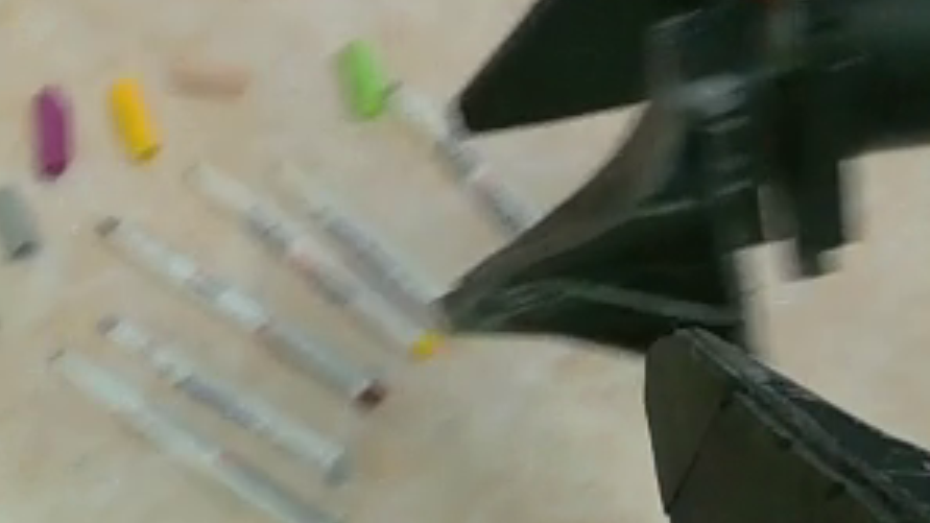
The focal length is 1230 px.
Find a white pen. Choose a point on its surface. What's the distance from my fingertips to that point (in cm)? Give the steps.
Where the fingertips would meet: at (293, 363), depth ≈ 14.9 cm
White pen: at (245, 408), depth ≈ 46.1 cm
Ahead = object depth − fingertip depth = 46.1 − 14.9 = 31.2 cm
Right of the fingertips ≈ -1.6 cm
Down from the fingertips ≈ 5.7 cm
Straight-line distance = √(ahead² + right² + down²) = √(31.2² + (-1.6)² + 5.7²) = 31.8 cm
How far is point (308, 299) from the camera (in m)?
0.507
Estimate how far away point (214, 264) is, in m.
0.509
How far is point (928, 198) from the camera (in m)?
0.610
